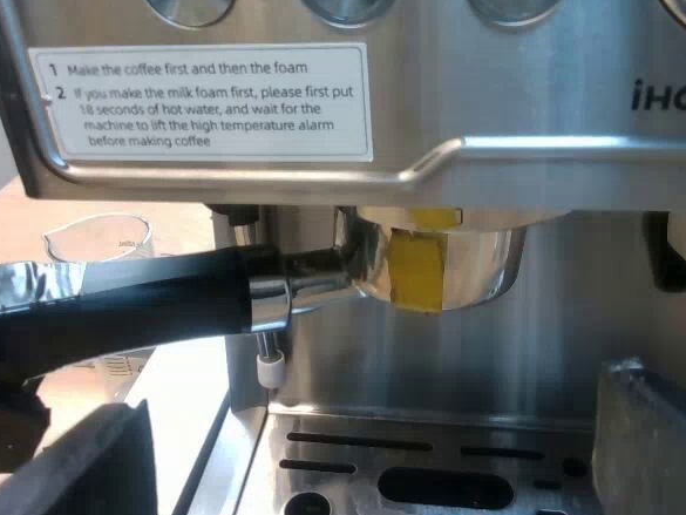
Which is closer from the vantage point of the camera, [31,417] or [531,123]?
[531,123]

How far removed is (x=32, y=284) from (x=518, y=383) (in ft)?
0.675

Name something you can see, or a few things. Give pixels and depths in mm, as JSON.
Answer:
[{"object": "steel coffee machine", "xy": [442, 108], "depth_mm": 145}, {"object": "instruction sticker", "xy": [202, 102], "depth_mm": 151}]

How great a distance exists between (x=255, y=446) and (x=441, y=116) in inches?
8.65

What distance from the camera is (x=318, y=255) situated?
0.748 ft

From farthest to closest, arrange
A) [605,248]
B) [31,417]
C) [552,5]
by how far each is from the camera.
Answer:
1. [605,248]
2. [31,417]
3. [552,5]

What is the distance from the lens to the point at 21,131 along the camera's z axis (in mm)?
162

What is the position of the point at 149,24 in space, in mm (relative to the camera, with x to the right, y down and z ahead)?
(-38, -46, 143)

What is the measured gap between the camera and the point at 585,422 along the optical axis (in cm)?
32.1

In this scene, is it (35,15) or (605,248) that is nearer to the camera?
(35,15)

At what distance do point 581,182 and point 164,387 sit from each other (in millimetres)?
273

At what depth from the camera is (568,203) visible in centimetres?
15.2

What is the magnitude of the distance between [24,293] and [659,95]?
165mm

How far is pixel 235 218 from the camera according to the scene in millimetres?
280

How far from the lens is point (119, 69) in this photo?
0.150 m

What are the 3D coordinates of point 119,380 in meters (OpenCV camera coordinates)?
(-0.128, 0.070, 0.412)

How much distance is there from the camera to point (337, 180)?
15.7cm

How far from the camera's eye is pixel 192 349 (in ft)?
1.291
